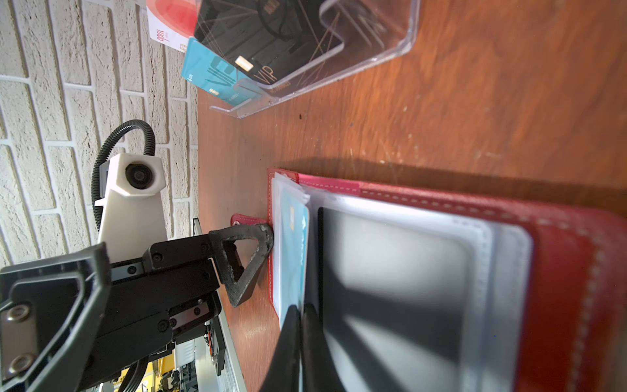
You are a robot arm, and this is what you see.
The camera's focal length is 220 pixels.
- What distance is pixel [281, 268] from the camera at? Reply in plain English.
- About 5.7 inches from the camera.
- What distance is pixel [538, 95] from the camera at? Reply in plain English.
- Somewhere near 1.9 inches.
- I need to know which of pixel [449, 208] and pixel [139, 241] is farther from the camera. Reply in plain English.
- Farther: pixel [139, 241]
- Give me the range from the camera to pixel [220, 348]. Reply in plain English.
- Around 14.3 inches.
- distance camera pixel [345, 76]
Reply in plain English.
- About 3.9 inches.
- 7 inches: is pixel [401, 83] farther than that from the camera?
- no
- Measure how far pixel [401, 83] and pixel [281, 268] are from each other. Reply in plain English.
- Around 4.6 inches, point to point.
